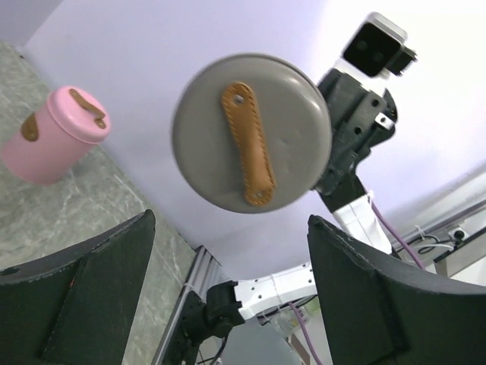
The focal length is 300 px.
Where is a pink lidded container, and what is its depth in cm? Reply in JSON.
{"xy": [57, 132], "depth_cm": 47.9}
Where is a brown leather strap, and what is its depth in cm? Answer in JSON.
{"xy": [247, 143], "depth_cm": 18.9}
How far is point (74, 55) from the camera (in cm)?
74.7
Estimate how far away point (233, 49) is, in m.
0.716
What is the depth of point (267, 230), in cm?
87.1
